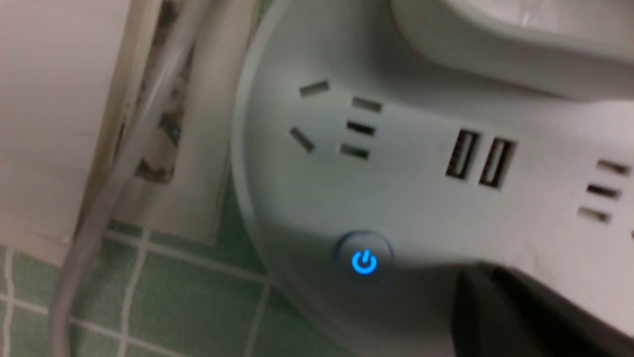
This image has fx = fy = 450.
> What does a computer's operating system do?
It manages the computer's hardware and lets other programs run on it.
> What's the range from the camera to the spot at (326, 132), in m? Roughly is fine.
0.14 metres
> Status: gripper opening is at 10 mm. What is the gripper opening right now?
The gripper opening is 10 mm.
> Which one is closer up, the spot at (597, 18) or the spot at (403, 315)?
The spot at (597, 18)
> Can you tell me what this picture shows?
It shows a close-up of a rounded white power strip with outlet slots, two USB ports and a glowing blue power symbol, next to a grey cable on a green surface with pale lines.
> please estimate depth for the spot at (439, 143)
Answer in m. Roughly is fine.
0.13 metres
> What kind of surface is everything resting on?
A green surface with pale grid lines.
